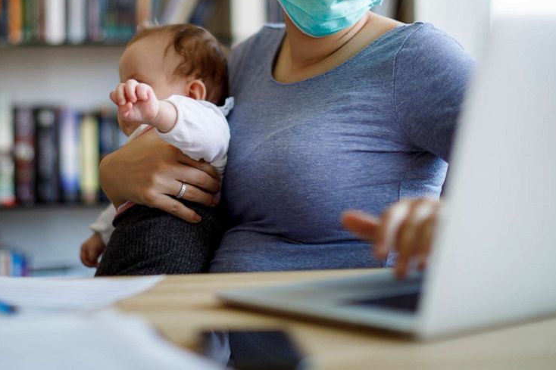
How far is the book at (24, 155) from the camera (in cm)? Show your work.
Opposite edges: (23, 106), (25, 205)
Actual size ≈ 35.9 cm
Apparent size = √((25 - 23)² + (205 - 106)²) = 99 px
Focal length ≈ 750 px
Depth = focal length × actual size / apparent size = 750 × 35.9 / 99 = 272.0 cm
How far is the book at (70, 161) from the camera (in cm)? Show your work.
Opposite edges: (69, 109), (69, 202)
Actual size ≈ 33.9 cm
Apparent size = 202 - 109 = 93 px
Depth = focal length × actual size / apparent size = 750 × 33.9 / 93 = 273.4 cm
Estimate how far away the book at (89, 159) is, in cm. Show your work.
Opposite edges: (88, 114), (90, 204)
Actual size ≈ 32.8 cm
Apparent size = √((90 - 88)² + (204 - 114)²) = 90 px
Depth = focal length × actual size / apparent size = 750 × 32.8 / 90 = 273.3 cm
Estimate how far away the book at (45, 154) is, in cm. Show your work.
Opposite edges: (47, 106), (48, 203)
Actual size ≈ 35.0 cm
Apparent size = √((48 - 47)² + (203 - 106)²) = 97 px
Depth = focal length × actual size / apparent size = 750 × 35.0 / 97 = 270.6 cm
